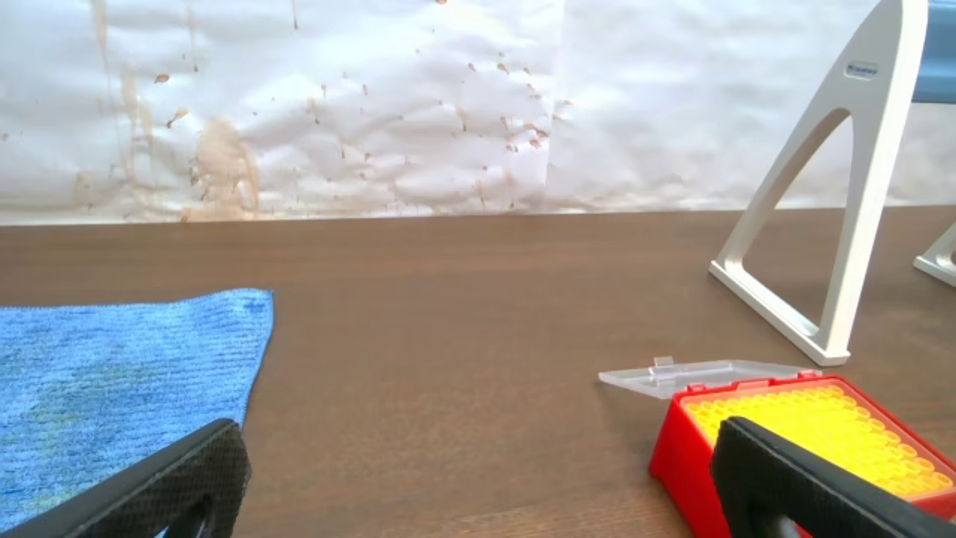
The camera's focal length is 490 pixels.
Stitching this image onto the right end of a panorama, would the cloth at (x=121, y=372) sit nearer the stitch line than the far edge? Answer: Yes
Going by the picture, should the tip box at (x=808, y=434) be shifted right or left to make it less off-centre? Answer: Left
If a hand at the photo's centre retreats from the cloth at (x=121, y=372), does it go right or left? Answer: Right
